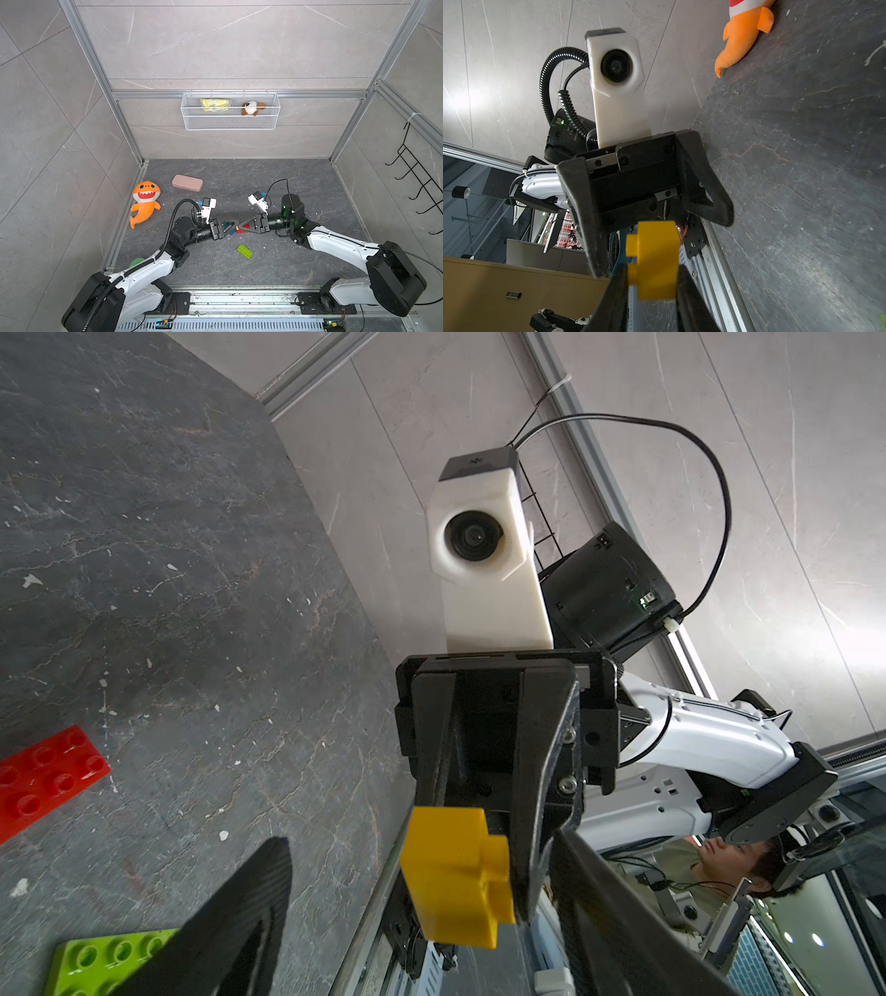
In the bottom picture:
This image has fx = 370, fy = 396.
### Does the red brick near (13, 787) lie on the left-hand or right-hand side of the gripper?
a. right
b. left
b.

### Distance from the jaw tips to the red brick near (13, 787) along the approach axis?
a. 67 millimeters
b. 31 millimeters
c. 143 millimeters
a.

